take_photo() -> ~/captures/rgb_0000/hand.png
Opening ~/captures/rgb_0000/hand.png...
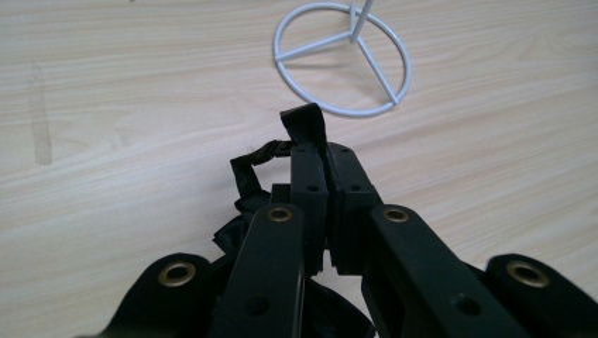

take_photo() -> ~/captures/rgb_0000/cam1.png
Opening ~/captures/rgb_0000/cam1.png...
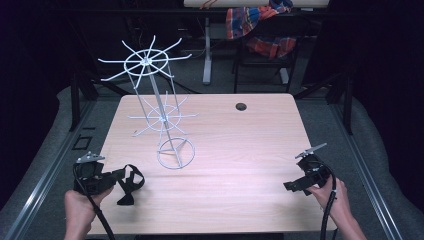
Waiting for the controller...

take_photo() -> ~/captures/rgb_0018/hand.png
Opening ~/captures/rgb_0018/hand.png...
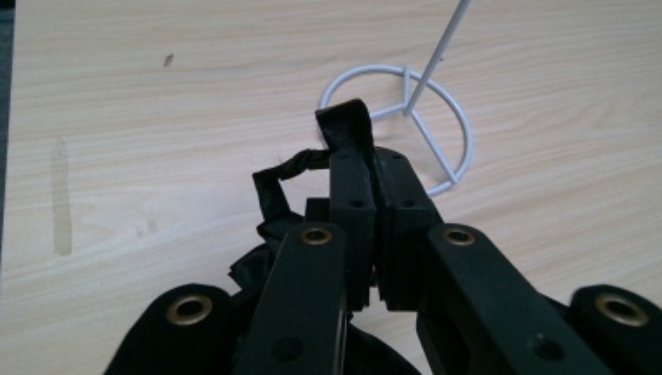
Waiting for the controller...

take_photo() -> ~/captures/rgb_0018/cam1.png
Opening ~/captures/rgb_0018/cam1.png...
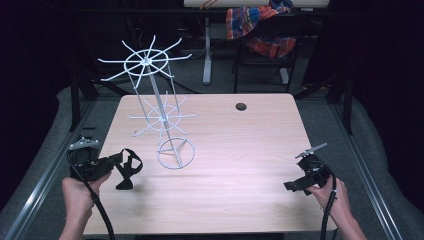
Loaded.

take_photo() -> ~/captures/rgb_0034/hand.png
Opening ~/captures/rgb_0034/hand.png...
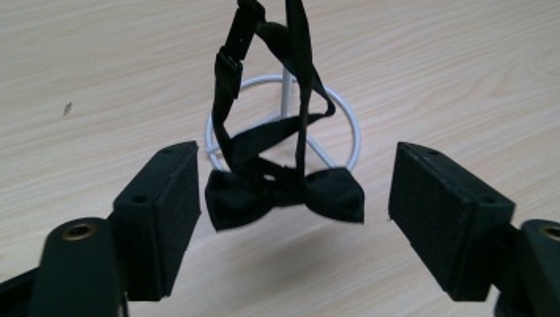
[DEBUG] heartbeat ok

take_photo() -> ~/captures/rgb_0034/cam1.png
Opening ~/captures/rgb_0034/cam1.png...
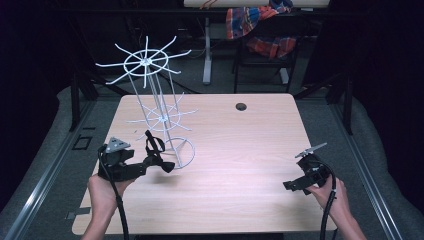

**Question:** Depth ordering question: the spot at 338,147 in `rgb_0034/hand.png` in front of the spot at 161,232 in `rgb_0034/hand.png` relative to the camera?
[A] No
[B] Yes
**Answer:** [A] No

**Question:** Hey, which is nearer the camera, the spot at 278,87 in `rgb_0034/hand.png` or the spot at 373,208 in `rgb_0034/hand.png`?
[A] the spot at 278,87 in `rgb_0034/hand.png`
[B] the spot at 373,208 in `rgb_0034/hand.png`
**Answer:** [B] the spot at 373,208 in `rgb_0034/hand.png`

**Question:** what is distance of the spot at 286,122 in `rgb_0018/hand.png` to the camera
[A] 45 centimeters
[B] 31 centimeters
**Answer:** [B] 31 centimeters

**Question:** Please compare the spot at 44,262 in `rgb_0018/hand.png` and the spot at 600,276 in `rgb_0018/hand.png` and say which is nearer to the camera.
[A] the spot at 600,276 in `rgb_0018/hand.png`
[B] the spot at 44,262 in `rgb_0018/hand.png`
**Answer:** [B] the spot at 44,262 in `rgb_0018/hand.png`

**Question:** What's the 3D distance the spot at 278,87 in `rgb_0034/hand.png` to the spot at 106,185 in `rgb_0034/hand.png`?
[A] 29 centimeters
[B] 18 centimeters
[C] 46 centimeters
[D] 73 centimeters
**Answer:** [B] 18 centimeters

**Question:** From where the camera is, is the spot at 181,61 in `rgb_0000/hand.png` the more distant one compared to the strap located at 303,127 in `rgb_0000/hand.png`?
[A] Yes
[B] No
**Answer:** [A] Yes

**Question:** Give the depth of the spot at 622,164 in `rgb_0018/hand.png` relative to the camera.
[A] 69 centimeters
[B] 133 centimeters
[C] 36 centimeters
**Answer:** [C] 36 centimeters

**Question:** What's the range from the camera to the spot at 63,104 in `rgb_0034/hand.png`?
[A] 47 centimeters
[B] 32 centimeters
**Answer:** [B] 32 centimeters

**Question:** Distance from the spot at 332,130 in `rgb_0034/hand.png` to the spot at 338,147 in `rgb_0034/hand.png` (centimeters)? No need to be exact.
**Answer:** 2 centimeters

